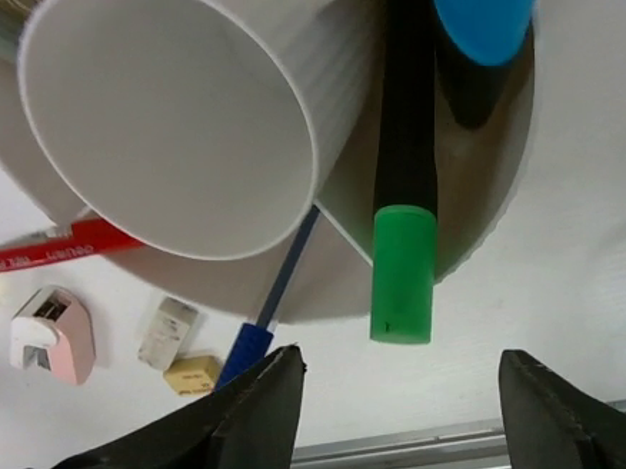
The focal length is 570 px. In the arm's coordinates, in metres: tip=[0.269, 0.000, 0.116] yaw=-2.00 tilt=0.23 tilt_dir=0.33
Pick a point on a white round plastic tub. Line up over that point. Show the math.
White round plastic tub: at (332, 285)
Where the gripper would land: (443, 159)
Gap right in the image ≈ -0.027 m
Gap up in the image ≈ -0.005 m
Image right, in the arm's axes = (cos(yaw), sin(yaw)) = (cos(-2.00), sin(-2.00)) = (-0.416, -0.909)
Image up, in the arm's axes = (-sin(yaw), cos(yaw)) = (0.909, -0.416)
Move = gap right · image right + gap up · image up = -0.027 · (-0.416, -0.909) + (-0.005) · (0.909, -0.416) = (0.007, 0.027) m
New position = tip + move = (0.269, 0.000) + (0.007, 0.027) = (0.276, 0.027) m
Distance to move = √(0.007² + 0.027²) = 0.028 m
Lined up already (within 0.02 m)? 0.028 ≥ 0.02, so no
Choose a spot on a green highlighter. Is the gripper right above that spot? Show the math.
Green highlighter: at (403, 212)
Where the gripper would land: (443, 159)
Gap right in the image ≈ 0.000 m
Gap up in the image ≈ 0.038 m (as if seen from straight overhead; perspective puts the point's pixel below the landing spot)
Image right, in the arm's axes = (cos(yaw), sin(yaw)) = (cos(-2.00), sin(-2.00)) = (-0.416, -0.909)
Image up, in the arm's axes = (-sin(yaw), cos(yaw)) = (0.909, -0.416)
Move = gap right · image right + gap up · image up = 0.000 · (-0.416, -0.909) + 0.038 · (0.909, -0.416) = (0.035, -0.016) m
New position = tip + move = (0.269, 0.000) + (0.035, -0.016) = (0.304, -0.016) m
Distance to move = √(0.035² + (-0.016)²) = 0.038 m
Lined up (within 0.02 m)? 0.038 ≥ 0.02, so no
